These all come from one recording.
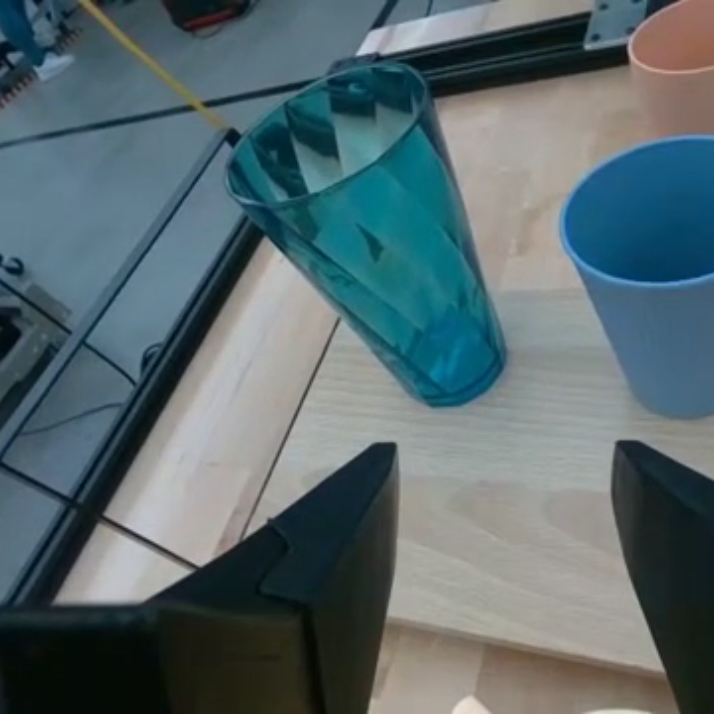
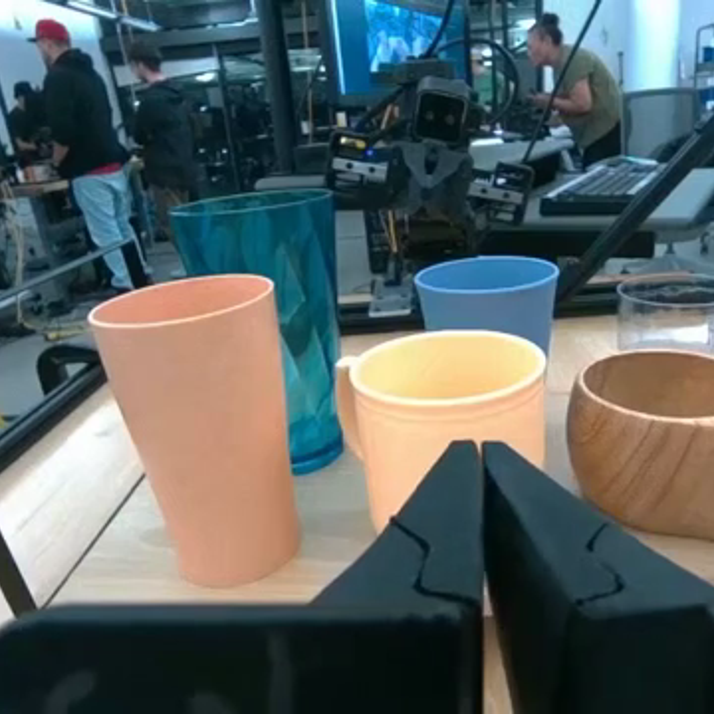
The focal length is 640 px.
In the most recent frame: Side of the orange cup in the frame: left.
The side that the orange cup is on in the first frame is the right.
